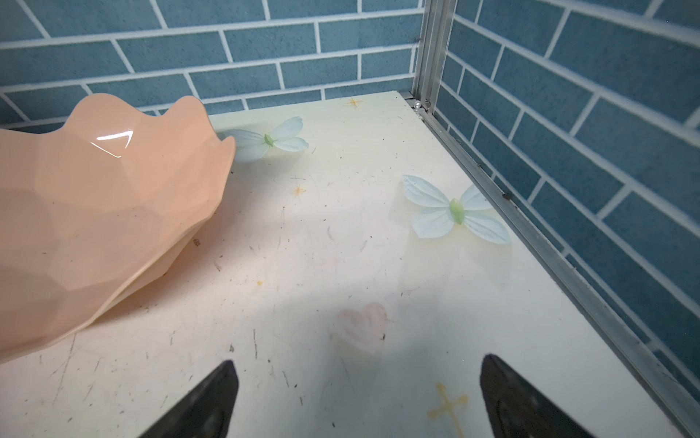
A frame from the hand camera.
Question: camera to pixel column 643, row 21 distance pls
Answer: Roughly 17.1 cm from the viewpoint.

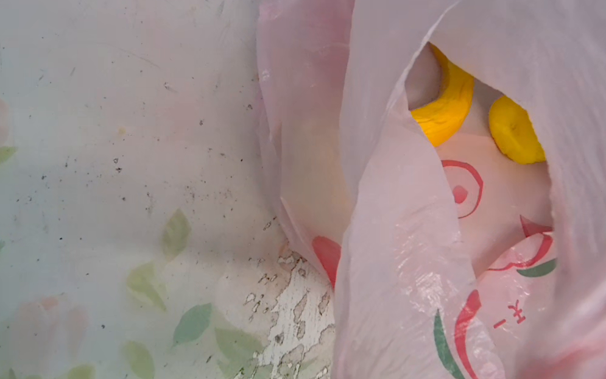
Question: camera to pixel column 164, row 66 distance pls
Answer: Roughly 32.0 cm from the viewpoint.

